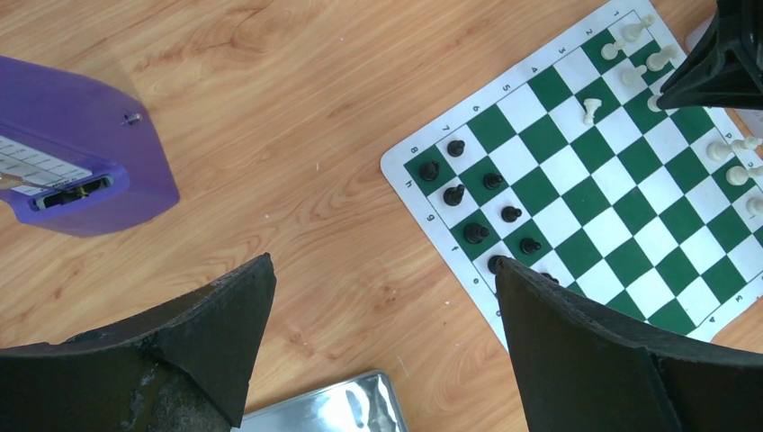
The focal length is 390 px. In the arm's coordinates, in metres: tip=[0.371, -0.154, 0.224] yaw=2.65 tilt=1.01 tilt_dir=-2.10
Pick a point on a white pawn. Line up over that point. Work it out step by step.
White pawn: pixel (632, 31)
Spot straight below the gripper: (370, 264)
Gap right in the picture ~ 0.261 m
Gap up in the picture ~ 0.239 m
Picture right, in the arm's axes = (cos(yaw), sin(yaw)) = (cos(2.65), sin(2.65)) = (-0.882, 0.472)
Picture up, in the arm's axes = (-sin(yaw), cos(yaw)) = (-0.472, -0.882)
Move = gap right * picture right + gap up * picture up = 0.261 * (-0.882, 0.472) + 0.239 * (-0.472, -0.882) = (-0.343, -0.088) m
Target = tip + move = (0.371, -0.154) + (-0.343, -0.088) = (0.028, -0.242) m
Distance to move = sqrt((-0.343)**2 + (-0.088)**2) = 0.354 m
Lined up before the move (within 0.02 m)? 0.354 >= 0.02, so no
